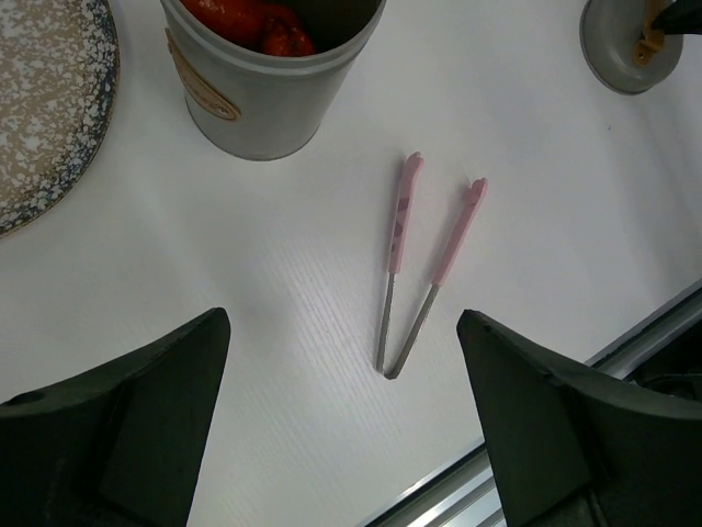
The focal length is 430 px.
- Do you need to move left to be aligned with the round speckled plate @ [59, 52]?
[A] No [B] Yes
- B
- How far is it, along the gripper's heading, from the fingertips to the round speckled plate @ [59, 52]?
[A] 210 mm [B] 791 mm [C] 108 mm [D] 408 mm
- A
